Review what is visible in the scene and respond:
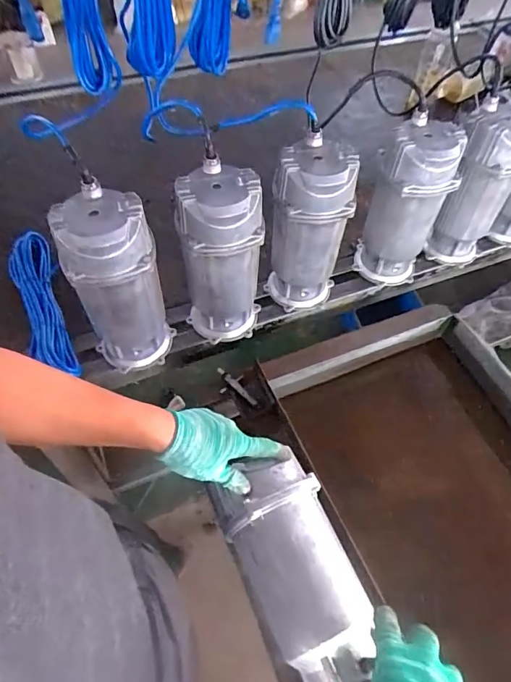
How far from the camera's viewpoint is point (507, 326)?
5.848ft

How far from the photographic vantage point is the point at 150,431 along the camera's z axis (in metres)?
0.511

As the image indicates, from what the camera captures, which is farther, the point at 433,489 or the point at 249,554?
the point at 433,489

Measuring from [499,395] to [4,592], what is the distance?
867 millimetres

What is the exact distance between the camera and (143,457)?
127.6 centimetres

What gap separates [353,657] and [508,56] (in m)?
1.832

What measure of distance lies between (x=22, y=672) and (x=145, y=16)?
88.5 cm

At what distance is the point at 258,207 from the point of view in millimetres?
661

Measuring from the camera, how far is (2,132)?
1402 mm

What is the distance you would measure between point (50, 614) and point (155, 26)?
0.843m

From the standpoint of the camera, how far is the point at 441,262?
98.8cm

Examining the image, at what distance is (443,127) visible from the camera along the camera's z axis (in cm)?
76.2

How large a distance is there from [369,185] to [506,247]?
1.153 feet

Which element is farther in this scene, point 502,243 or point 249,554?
point 502,243

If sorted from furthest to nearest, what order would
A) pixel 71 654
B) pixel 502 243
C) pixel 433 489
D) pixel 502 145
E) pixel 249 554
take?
pixel 502 243 > pixel 433 489 > pixel 502 145 > pixel 249 554 > pixel 71 654

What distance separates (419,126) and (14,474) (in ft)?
2.583

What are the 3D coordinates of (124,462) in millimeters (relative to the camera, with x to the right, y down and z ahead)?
(-369, 345, 1275)

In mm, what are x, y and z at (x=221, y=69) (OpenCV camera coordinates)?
(-64, -517, 859)

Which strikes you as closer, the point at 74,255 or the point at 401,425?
the point at 74,255

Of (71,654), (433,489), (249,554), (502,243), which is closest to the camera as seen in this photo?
(71,654)

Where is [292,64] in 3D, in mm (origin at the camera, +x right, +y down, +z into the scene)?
(128, -950, 1552)

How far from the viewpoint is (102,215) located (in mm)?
589

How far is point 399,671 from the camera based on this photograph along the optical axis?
0.387m
